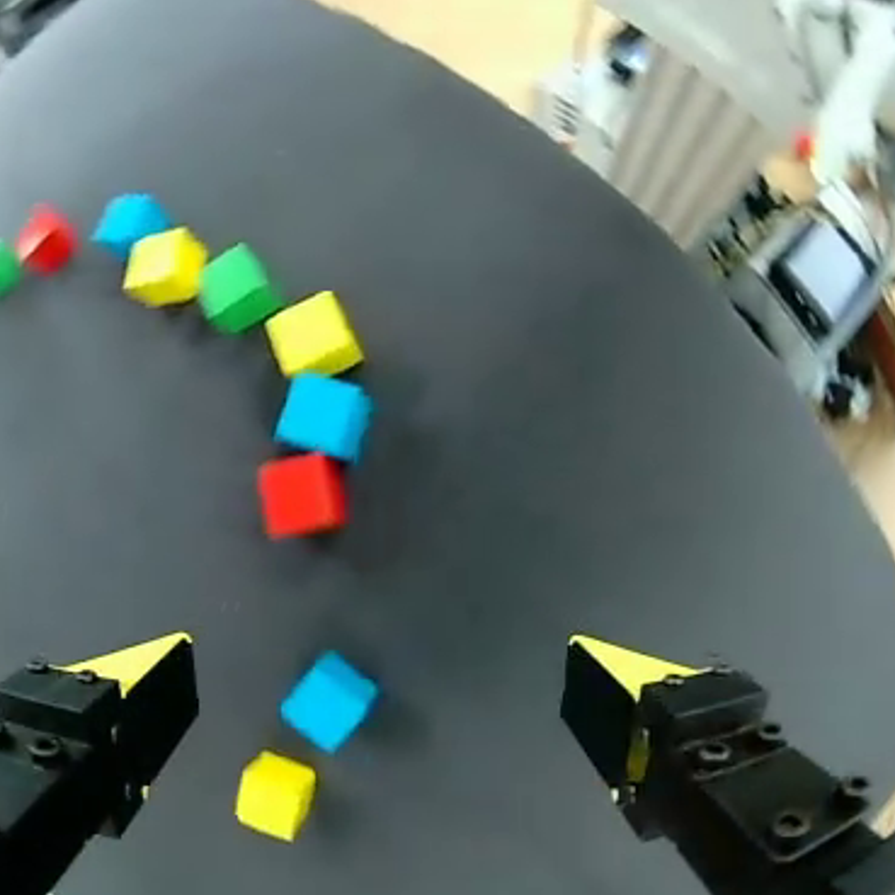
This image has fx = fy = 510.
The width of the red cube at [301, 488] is 4 cm.
